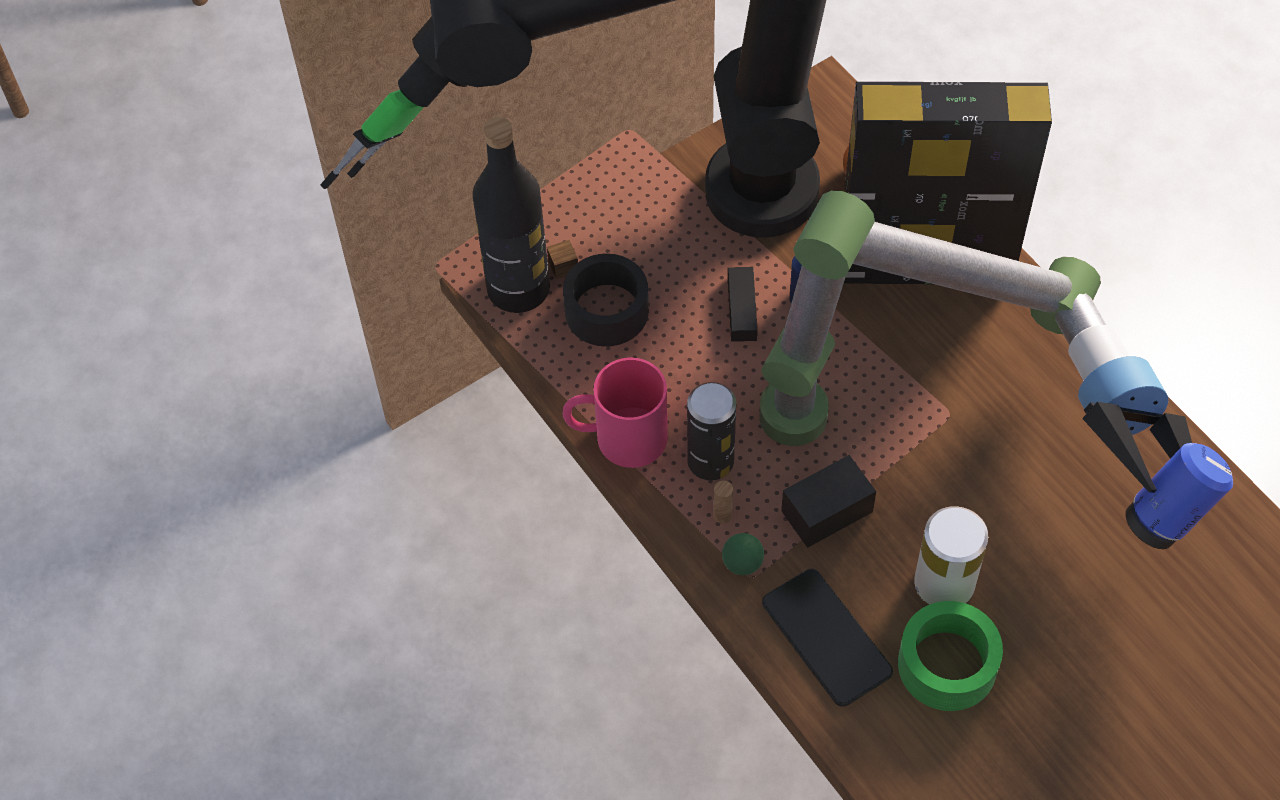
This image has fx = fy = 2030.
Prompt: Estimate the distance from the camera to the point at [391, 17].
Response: 2.46 m

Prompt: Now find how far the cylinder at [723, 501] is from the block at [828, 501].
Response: 0.11 m

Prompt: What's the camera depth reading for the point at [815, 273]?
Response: 2.01 m

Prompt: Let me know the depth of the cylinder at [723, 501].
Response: 2.21 m

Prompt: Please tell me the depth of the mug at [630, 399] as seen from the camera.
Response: 2.32 m

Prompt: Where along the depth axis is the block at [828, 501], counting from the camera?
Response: 2.21 m

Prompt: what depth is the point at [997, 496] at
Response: 2.27 m

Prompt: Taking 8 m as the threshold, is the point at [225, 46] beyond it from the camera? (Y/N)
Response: N

